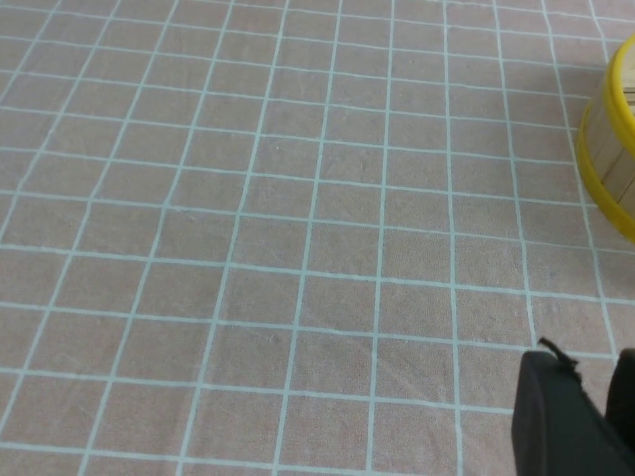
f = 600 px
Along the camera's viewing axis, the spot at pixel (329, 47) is 51.2 cm out.
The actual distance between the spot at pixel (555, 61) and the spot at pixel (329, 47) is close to 19.6 cm.
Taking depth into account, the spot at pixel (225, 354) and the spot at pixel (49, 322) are 10.2 cm apart.
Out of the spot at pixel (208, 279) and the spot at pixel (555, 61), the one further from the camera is the spot at pixel (555, 61).
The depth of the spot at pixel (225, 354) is 34.3 cm.
